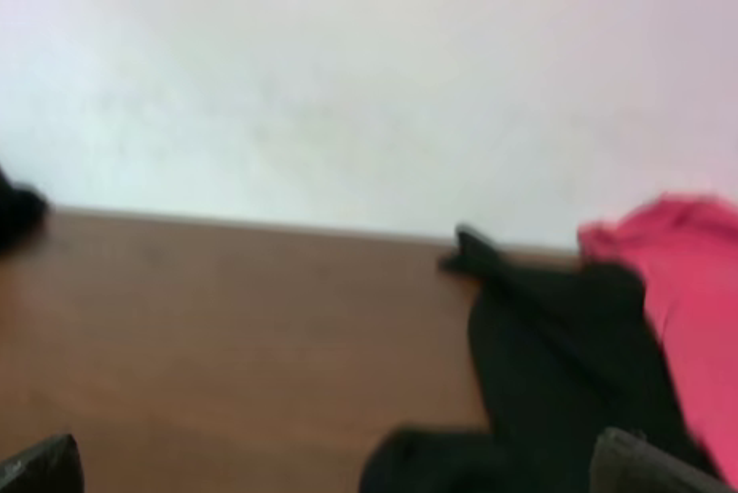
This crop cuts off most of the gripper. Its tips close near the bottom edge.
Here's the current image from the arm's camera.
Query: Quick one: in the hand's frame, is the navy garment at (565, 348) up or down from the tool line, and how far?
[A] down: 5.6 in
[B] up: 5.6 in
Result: A
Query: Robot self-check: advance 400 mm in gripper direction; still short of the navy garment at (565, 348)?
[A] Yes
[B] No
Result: B
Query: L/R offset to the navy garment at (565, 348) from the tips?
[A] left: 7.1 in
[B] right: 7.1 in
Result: B
